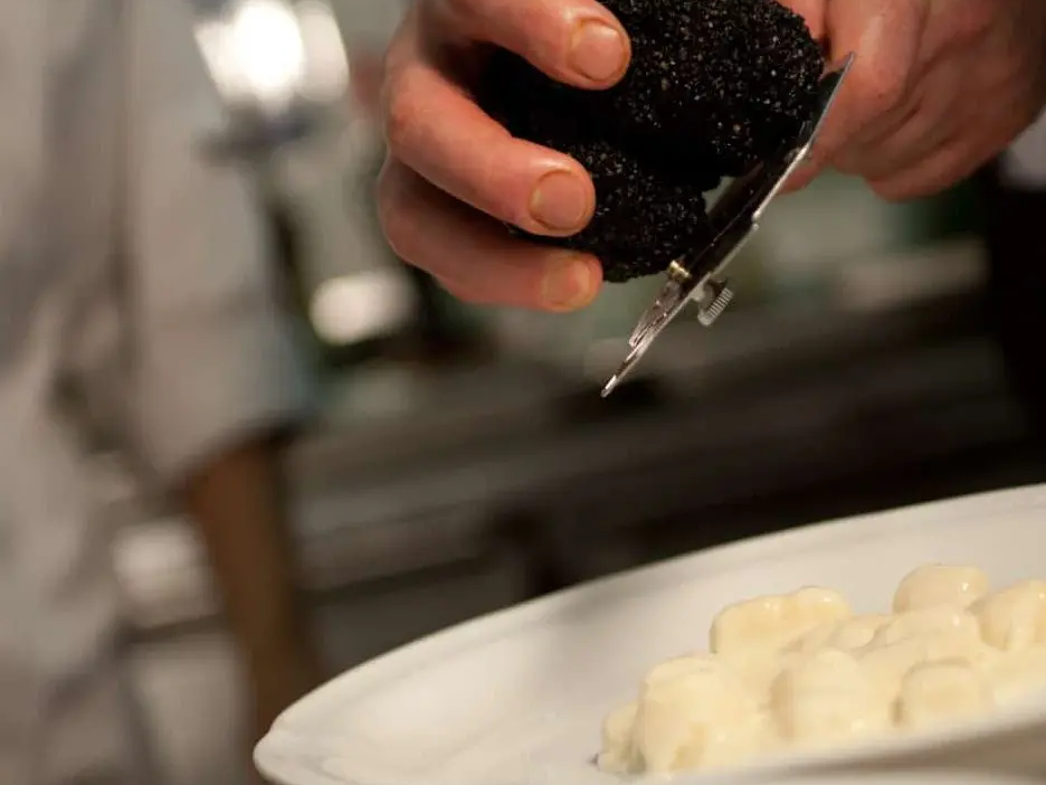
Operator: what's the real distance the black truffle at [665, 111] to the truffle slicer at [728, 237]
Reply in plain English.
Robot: A string stretched from the black truffle at [665, 111] to the truffle slicer at [728, 237] would measure 0.033 m.
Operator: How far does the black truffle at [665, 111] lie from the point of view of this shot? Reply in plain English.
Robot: From the lens, the black truffle at [665, 111] is about 0.528 m away.
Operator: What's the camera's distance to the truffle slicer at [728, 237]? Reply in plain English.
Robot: From the viewpoint of this photo, the truffle slicer at [728, 237] is 0.519 m away.
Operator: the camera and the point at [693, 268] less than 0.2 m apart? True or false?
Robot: False.
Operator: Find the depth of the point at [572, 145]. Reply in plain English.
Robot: The range from the camera to the point at [572, 145] is 0.532 m.
